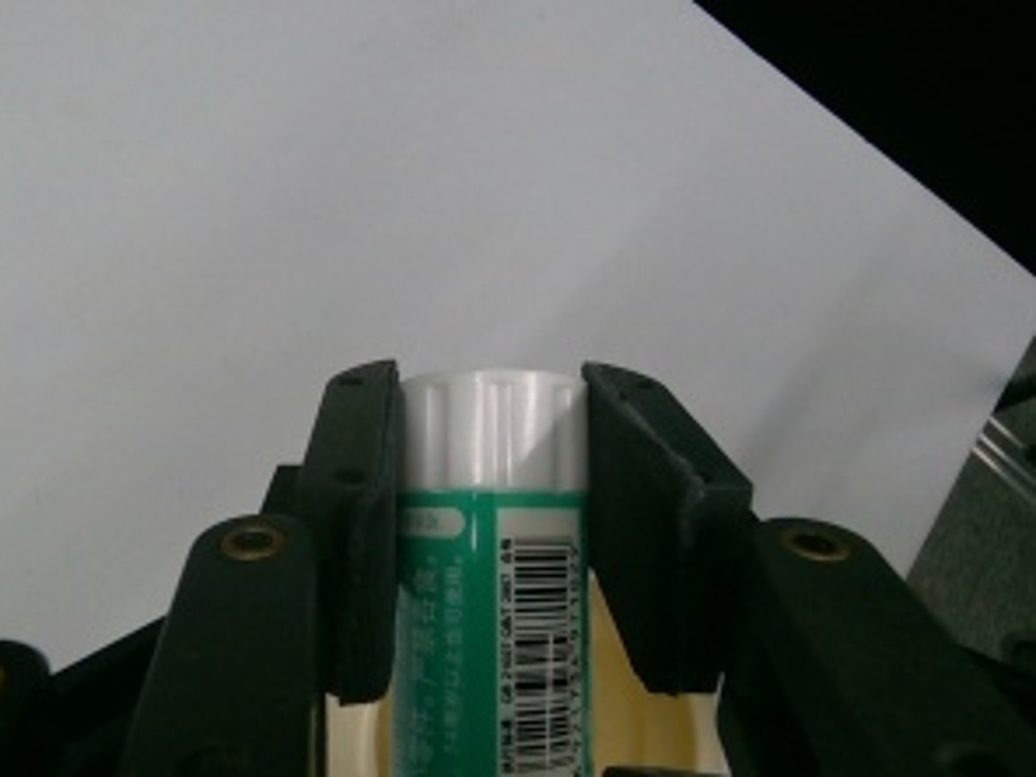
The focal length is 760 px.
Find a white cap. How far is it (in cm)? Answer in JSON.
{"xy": [495, 421], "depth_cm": 9.0}
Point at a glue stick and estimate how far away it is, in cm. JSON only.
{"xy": [491, 691], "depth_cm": 8.1}
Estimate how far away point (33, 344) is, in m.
0.270
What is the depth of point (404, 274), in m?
0.313
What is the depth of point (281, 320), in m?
0.295
